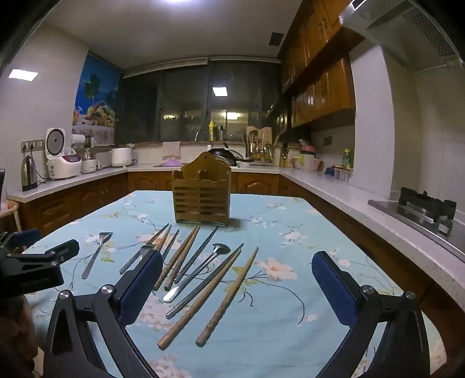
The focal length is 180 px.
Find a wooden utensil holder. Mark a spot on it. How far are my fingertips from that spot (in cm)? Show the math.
Where the fingertips would meet: at (237, 249), depth ≈ 12.9 cm
Wooden utensil holder: at (201, 198), depth ≈ 44.1 cm
Ahead = object depth - fingertip depth = 44.1 - 12.9 = 31.2 cm
Right of the fingertips ≈ -8.7 cm
Down from the fingertips ≈ -4.0 cm
Distance = √(ahead² + right² + down²) = √(31.2² + (-8.7)² + (-4.0)²) = 32.6 cm
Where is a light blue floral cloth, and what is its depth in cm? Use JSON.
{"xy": [291, 233], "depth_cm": 41.5}
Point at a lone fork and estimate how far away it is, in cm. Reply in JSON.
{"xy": [97, 253], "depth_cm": 26.6}
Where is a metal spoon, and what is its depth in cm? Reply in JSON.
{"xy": [198, 270], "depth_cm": 26.8}
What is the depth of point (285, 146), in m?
1.73
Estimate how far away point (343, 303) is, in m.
0.06
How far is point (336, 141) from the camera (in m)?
1.43
